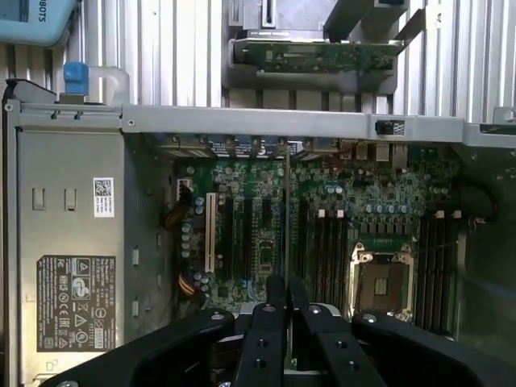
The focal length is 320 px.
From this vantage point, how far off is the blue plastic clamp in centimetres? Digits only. 20.2
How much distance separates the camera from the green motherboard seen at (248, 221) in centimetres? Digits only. 35.5
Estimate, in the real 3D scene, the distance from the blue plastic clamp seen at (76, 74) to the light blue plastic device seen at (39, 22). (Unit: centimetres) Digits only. 18.3
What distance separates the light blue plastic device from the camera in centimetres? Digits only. 31.7
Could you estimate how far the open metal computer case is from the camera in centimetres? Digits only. 29.0
